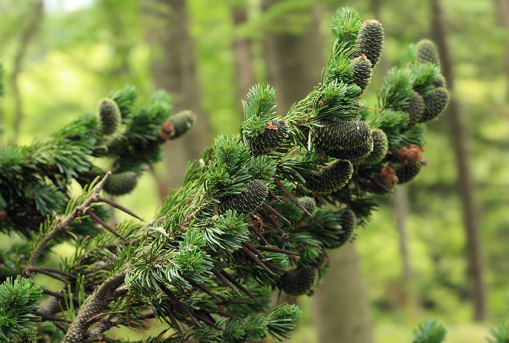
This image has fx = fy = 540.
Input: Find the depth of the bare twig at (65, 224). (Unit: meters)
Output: 0.603 meters
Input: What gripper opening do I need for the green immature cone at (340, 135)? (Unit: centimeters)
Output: 3.7 centimeters
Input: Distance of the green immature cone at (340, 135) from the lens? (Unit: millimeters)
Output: 525 millimeters
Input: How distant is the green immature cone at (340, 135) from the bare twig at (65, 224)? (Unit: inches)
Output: 12.7 inches
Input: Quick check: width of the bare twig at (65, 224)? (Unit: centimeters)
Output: 1.1 centimeters
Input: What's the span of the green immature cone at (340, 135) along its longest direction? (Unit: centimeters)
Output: 5.8 centimeters
